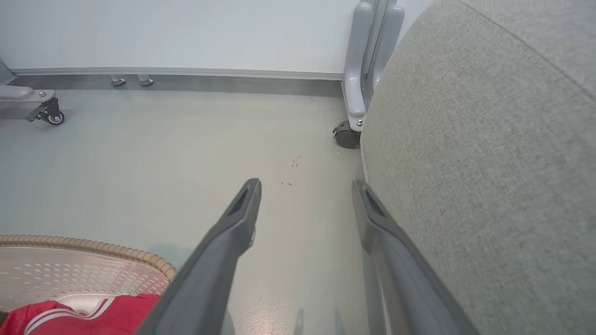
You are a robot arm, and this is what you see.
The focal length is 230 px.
**Question:** The point at (293, 165) is less than 20 cm from camera, true?
**Answer:** Nope.

**Question:** Give me the range from the camera to the point at (430, 286). Tell me briefly.
**Answer:** About 6.0 cm from the camera.

**Question:** How far from the camera would you say the point at (210, 291) is? Tell me briefly.
**Answer:** 6.0 cm.

**Question:** depth check: the point at (85, 223) vs the point at (170, 37), which is farther
Tell me briefly.
**Answer:** The point at (170, 37) is the more distant one.

**Question:** I want to know how far the point at (247, 143) is from the camera. Tell me briefly.
**Answer:** About 52.0 cm from the camera.

**Question:** Checking: how far is the point at (376, 124) from my camera right now? Tell me briefly.
**Answer:** Approximately 29.0 cm.

